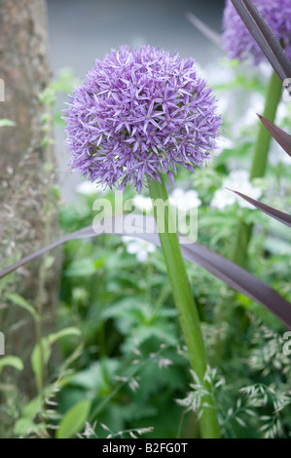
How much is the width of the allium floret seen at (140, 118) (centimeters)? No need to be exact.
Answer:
12 centimeters
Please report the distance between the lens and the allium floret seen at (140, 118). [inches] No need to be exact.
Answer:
21 inches
